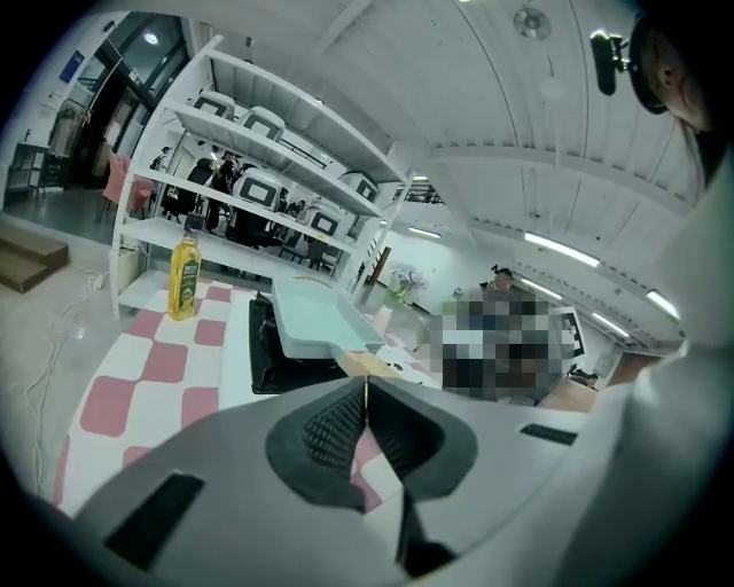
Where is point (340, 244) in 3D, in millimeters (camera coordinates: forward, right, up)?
(1370, -213, 397)

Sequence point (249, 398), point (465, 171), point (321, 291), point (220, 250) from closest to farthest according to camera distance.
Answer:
point (249, 398)
point (321, 291)
point (220, 250)
point (465, 171)

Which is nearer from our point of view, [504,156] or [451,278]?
[504,156]

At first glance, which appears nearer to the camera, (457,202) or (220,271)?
(220,271)

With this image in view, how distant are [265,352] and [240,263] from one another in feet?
3.69

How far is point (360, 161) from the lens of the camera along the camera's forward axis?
1.42 m

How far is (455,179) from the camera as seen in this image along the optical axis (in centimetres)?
243.7

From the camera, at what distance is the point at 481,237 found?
3.82m

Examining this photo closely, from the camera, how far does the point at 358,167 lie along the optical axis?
5.220ft

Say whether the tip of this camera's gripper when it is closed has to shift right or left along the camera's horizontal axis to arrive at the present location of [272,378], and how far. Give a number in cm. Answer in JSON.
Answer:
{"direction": "left", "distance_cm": 12.0}

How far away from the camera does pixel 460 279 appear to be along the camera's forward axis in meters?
4.28

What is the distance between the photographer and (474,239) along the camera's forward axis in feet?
13.02

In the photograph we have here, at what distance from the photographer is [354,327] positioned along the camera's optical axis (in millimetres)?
327

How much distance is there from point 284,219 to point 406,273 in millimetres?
952

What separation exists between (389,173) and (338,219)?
26.08 inches

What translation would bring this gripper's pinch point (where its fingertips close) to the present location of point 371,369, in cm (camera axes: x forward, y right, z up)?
(5.6, -0.3, -2.4)

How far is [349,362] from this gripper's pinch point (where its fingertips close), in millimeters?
83

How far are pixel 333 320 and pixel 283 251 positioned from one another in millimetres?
1944

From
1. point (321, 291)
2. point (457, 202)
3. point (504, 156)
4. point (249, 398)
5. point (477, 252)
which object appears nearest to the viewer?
point (249, 398)

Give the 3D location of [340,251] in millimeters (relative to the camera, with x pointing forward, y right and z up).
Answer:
(2067, -321, 512)

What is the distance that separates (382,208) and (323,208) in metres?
0.73

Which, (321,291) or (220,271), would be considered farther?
(220,271)

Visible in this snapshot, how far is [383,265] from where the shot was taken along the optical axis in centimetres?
485.4

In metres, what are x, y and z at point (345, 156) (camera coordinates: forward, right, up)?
(1.431, -0.201, 1.344)

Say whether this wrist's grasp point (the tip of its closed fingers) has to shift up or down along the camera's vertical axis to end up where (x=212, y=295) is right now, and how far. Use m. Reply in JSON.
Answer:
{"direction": "up", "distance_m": 0.048}

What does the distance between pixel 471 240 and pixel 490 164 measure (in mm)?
2501

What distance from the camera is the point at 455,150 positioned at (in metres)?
1.73
